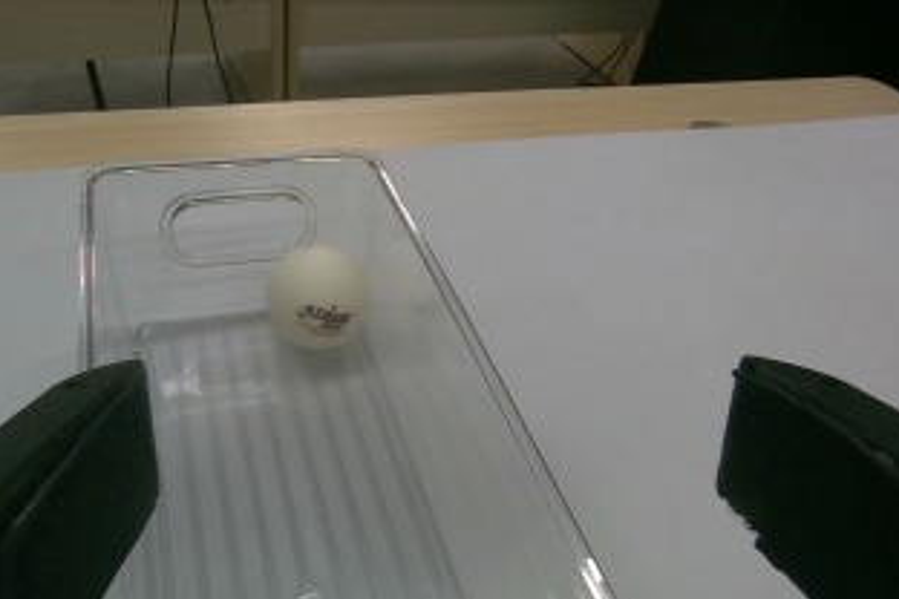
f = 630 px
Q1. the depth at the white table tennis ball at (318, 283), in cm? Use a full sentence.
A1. From the viewpoint of this photo, the white table tennis ball at (318, 283) is 22.9 centimeters away.

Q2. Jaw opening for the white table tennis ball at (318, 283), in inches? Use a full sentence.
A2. A grasp on the white table tennis ball at (318, 283) requires a jaw opening of about 1.4 inches.

